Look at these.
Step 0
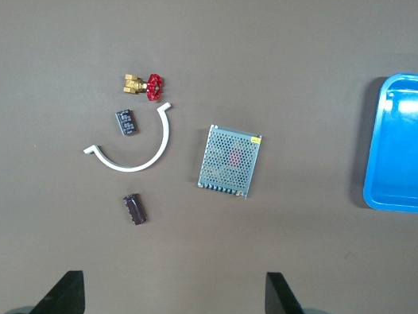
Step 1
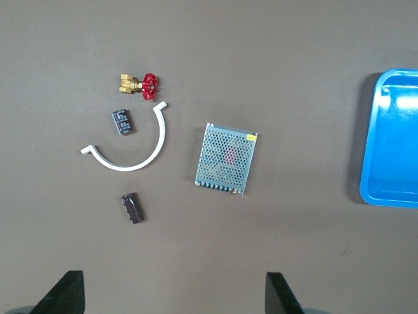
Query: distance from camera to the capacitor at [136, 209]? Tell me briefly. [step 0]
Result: About 627 mm from the camera.
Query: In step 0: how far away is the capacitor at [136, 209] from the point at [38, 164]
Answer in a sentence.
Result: The distance is about 232 mm.
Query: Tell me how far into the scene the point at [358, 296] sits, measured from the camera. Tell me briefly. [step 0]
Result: Roughly 672 mm.
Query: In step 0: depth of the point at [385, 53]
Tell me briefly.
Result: 623 mm, roughly.
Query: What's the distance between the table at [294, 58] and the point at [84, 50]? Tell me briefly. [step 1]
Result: Somewhere around 420 mm.
